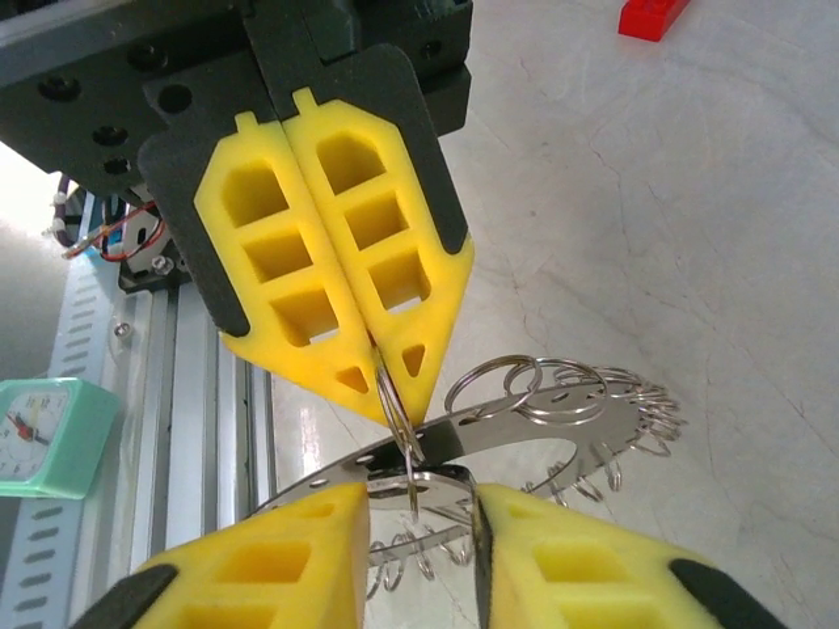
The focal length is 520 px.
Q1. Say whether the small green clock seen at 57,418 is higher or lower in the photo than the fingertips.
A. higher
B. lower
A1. A.

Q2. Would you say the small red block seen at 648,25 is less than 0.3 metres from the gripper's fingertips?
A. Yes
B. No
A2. B.

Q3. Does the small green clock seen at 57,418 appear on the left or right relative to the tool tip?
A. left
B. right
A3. A.

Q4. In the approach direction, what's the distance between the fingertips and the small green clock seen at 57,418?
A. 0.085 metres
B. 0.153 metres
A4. B.

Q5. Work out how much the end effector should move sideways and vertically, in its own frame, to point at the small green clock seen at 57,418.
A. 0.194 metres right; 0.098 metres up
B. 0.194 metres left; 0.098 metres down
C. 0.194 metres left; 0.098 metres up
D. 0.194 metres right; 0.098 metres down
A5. B.

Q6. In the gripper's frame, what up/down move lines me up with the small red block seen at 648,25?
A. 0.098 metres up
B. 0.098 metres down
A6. A.

